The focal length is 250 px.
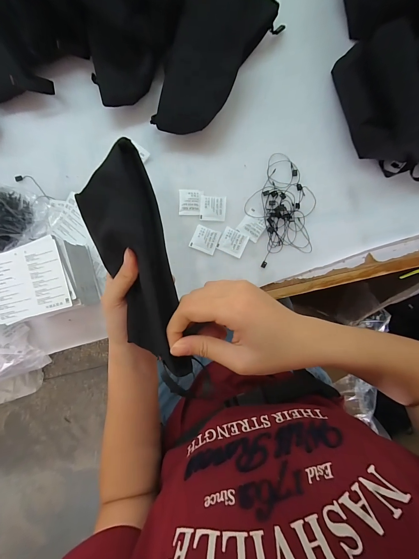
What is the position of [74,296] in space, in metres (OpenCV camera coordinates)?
(-0.177, 0.022, 0.328)

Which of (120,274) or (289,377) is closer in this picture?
(120,274)

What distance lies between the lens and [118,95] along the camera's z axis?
0.38 metres

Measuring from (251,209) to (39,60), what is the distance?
15.39 inches

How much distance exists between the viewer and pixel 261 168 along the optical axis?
0.41 m

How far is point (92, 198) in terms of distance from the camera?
219mm

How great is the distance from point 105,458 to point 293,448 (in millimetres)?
223

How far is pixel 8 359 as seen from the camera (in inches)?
15.04

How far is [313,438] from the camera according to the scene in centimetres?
23.3

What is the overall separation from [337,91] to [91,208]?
42.1cm

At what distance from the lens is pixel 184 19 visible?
0.33 m

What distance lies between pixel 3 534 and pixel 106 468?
1526 mm

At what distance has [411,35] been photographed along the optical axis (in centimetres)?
33.5

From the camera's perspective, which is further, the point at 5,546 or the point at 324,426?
the point at 5,546

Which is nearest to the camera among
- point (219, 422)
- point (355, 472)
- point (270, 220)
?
point (355, 472)

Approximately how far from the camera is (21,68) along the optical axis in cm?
36.3

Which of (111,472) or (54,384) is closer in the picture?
(111,472)

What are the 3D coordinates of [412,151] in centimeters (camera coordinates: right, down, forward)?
(29.7, -18.7, 36.6)

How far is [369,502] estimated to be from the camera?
0.19 meters

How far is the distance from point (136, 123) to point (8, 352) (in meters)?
0.41

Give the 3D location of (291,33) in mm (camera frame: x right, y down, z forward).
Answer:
(133, -400, 407)

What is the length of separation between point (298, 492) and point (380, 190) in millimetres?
429

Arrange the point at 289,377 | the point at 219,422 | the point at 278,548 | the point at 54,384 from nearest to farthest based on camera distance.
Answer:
the point at 278,548 → the point at 219,422 → the point at 289,377 → the point at 54,384
